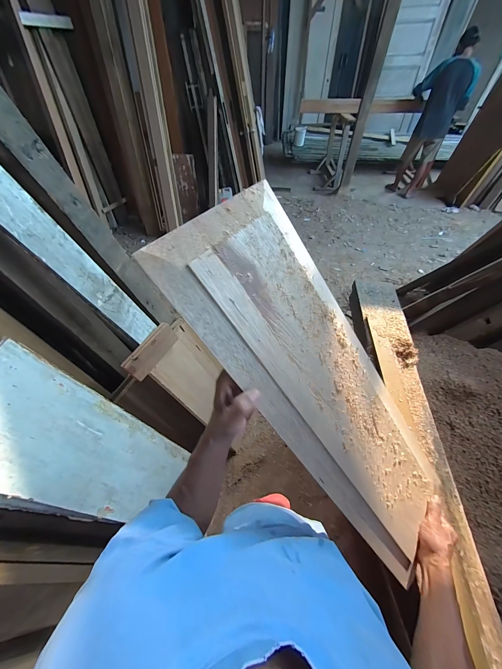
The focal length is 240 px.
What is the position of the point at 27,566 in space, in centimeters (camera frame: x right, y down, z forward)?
(-54.5, 56.7, 58.4)

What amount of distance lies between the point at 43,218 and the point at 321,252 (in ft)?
7.792

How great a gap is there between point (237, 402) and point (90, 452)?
61.8cm

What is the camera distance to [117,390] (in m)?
0.891

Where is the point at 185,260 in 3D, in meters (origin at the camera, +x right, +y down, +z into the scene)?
(-0.081, -0.093, 0.299)

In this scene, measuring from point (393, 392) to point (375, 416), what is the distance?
446mm

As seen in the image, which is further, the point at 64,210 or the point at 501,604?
the point at 501,604

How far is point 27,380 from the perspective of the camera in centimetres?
57.1

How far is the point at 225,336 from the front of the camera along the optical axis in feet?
1.050

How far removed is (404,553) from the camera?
49.1 centimetres

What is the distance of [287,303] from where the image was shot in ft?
1.216

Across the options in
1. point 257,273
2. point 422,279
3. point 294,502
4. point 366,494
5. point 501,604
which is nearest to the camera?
point 257,273

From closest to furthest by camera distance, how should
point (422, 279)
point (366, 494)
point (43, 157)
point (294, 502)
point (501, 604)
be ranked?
1. point (366, 494)
2. point (43, 157)
3. point (501, 604)
4. point (294, 502)
5. point (422, 279)

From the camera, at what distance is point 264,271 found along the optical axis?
0.353 meters

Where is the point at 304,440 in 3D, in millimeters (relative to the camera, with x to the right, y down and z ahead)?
(84, 167, 379)

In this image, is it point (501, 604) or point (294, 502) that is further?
point (294, 502)

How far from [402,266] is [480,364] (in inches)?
61.69

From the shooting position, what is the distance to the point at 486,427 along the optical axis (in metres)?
0.959

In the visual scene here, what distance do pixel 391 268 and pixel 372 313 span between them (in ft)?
5.381

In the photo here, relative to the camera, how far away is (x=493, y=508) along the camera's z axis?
0.867 m

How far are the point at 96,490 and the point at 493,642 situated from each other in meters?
1.010

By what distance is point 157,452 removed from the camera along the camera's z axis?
0.900m

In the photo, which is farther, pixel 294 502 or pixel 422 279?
pixel 422 279
